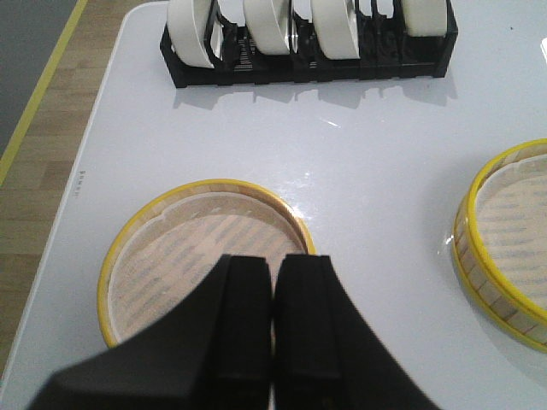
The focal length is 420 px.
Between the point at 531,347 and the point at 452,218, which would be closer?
the point at 531,347

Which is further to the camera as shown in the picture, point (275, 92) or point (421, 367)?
point (275, 92)

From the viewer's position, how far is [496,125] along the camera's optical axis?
1.808 feet

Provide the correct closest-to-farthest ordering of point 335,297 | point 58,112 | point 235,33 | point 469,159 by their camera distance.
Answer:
point 335,297 → point 469,159 → point 235,33 → point 58,112

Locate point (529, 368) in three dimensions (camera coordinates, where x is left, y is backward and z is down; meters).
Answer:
(-0.239, -0.395, 0.171)

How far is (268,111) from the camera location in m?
0.608

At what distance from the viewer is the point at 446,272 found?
45.3 centimetres

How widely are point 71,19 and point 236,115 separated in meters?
1.991

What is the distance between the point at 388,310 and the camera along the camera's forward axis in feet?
1.436

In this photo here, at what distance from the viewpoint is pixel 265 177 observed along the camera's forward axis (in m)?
0.549

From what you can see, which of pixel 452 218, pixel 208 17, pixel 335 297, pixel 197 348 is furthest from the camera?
pixel 208 17

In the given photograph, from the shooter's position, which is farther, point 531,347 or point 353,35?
point 353,35

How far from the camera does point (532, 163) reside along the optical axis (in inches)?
18.47

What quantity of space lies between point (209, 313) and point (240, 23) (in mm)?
689

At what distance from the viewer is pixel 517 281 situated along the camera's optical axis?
410 mm

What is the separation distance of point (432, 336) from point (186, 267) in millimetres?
266

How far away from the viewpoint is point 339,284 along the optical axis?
100 millimetres

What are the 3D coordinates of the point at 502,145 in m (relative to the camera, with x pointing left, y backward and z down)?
(-0.289, -0.533, -0.051)

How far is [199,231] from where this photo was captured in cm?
48.9

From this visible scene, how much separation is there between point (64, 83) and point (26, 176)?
52.4cm

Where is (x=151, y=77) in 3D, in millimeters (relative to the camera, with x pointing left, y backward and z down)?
(195, -670, -173)

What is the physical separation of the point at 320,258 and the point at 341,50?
20.63 inches

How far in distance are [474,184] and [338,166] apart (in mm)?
165
